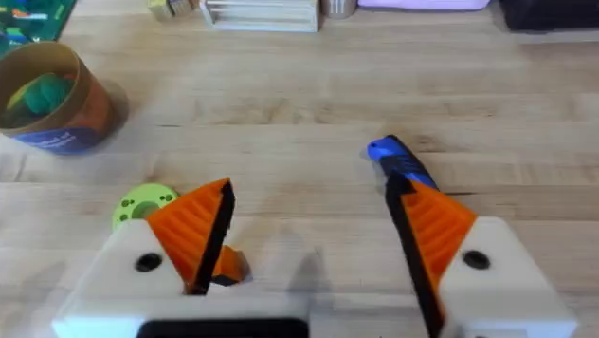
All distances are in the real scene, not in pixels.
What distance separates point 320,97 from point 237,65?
0.148 meters

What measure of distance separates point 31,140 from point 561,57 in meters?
0.735

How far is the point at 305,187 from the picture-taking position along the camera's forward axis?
0.461 m

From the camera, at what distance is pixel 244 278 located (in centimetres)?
42.3

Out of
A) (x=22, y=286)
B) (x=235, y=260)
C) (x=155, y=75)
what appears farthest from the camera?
(x=155, y=75)

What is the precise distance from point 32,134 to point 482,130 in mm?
578

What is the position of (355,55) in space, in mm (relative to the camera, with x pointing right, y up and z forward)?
(88, 177, 537)

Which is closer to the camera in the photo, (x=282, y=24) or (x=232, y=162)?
(x=232, y=162)

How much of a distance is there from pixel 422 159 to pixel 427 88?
0.114 m

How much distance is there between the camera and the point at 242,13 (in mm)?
566

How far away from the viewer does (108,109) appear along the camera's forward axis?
507 mm

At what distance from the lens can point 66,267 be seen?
0.448 m

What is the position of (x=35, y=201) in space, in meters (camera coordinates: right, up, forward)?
(-0.368, -0.046, 0.488)

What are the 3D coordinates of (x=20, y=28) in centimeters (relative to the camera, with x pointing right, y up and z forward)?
(-49.0, 24.6, 61.0)

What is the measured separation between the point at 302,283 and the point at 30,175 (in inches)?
16.63

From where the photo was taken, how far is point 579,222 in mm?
413

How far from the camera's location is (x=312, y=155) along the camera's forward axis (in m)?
0.478

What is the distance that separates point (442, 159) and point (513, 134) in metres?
0.104

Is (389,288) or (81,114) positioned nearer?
(389,288)

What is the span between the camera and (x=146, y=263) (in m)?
0.118

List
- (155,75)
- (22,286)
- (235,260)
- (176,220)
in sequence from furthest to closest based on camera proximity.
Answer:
(155,75) > (22,286) > (235,260) > (176,220)

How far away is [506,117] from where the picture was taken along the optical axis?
47.4 centimetres
